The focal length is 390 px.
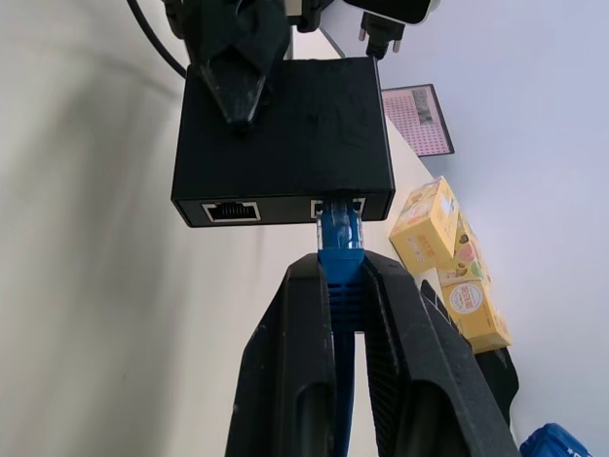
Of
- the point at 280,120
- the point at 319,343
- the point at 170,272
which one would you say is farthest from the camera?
the point at 170,272

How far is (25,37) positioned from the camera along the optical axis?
195 millimetres

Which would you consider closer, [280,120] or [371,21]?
[280,120]

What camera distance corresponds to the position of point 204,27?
11.3cm

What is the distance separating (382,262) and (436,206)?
18.73 inches

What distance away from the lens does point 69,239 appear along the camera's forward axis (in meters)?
0.174

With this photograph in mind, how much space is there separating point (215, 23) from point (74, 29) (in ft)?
0.535

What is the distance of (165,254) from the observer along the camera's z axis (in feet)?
0.701

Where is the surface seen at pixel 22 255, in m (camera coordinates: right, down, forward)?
(-0.116, 0.011, 0.155)

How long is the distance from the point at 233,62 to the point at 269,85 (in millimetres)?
13

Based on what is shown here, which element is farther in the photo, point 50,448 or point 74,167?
point 74,167

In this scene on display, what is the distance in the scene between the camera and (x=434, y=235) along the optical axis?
497 millimetres

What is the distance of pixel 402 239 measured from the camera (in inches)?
20.23

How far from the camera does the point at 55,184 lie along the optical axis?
17.9cm

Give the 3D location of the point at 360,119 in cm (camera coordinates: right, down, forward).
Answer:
(1.6, -3.2, 11.4)

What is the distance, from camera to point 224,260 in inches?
9.80

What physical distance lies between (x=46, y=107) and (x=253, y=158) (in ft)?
0.487

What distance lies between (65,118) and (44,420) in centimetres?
14.4

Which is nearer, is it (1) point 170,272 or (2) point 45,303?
(2) point 45,303

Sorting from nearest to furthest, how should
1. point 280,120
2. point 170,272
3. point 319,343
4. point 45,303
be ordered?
point 319,343 → point 280,120 → point 45,303 → point 170,272

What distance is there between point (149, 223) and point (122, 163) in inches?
1.49

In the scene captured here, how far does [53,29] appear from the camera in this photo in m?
0.210

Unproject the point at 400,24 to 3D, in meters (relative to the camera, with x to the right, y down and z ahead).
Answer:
(0.045, -0.096, 0.179)
